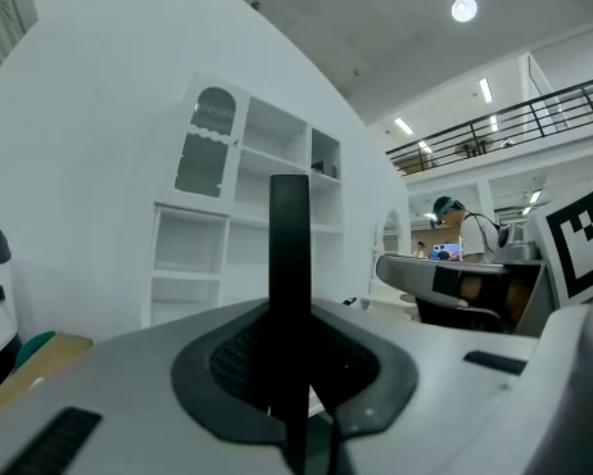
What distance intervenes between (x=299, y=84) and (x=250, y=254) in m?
1.402

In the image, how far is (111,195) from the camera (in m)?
0.667

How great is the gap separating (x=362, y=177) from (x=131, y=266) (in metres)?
1.838

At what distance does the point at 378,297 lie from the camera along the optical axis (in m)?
1.661

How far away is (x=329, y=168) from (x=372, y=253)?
986 millimetres

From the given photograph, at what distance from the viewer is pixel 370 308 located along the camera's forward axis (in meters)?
1.676

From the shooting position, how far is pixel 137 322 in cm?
72.7

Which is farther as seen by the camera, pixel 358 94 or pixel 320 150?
pixel 358 94

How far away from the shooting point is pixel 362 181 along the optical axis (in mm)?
1714

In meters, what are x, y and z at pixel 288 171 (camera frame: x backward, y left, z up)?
(-1.080, 0.047, 0.384)

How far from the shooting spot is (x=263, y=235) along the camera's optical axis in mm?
1155

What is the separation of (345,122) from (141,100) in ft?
5.465

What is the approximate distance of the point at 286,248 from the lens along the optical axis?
85 millimetres

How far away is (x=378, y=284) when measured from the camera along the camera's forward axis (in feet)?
5.686

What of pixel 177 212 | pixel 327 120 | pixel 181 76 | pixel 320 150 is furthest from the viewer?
pixel 327 120

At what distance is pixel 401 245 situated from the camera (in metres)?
2.139

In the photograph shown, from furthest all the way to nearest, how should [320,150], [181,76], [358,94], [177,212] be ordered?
[358,94] > [320,150] > [181,76] > [177,212]

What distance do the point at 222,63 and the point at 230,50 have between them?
0.168 metres

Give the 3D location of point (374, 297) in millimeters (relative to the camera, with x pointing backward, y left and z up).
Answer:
(-1682, -690, -545)

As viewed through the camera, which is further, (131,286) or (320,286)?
(320,286)

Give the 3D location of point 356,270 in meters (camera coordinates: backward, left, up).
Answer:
(-1.584, -0.490, -0.276)

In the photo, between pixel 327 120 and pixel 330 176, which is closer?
pixel 330 176

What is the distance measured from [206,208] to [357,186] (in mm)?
1348
